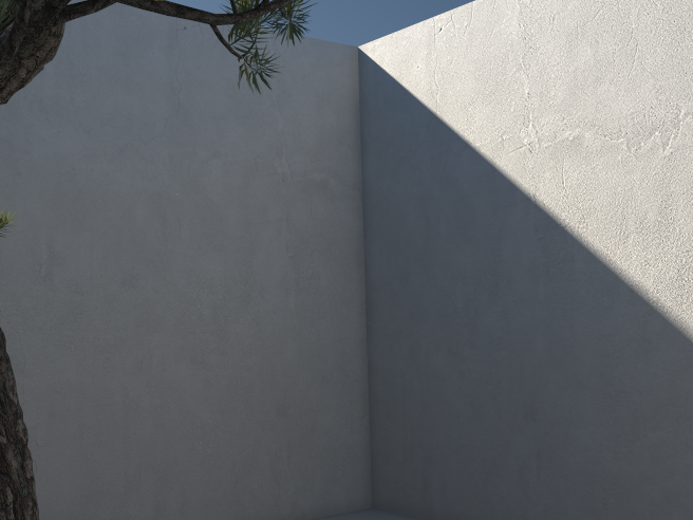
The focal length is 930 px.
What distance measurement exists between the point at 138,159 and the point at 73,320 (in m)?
0.88

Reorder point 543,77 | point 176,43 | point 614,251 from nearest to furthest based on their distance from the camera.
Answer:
point 614,251 → point 543,77 → point 176,43

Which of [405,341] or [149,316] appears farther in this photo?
[405,341]

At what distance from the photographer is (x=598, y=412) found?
426 centimetres

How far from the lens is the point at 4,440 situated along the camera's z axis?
4.48ft

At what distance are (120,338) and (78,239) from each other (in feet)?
1.72

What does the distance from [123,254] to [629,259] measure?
7.90 feet

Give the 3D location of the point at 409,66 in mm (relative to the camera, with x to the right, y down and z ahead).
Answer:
(352, -1082, 5318)

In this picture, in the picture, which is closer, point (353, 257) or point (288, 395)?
point (288, 395)

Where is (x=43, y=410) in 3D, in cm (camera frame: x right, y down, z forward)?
(-142, 70, 433)

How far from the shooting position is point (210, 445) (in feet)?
15.9

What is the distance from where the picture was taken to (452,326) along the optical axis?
5006 millimetres

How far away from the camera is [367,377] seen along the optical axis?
218 inches

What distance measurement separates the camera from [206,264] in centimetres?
493

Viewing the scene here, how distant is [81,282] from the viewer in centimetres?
449

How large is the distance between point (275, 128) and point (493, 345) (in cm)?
171

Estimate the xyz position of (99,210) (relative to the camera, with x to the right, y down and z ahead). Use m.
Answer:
(-1.20, -0.24, 4.58)

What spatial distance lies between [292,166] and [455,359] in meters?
1.42

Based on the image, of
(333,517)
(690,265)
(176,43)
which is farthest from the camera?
(333,517)

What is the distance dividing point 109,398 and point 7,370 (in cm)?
322

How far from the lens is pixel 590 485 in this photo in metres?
4.28

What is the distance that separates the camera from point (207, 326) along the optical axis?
490 cm
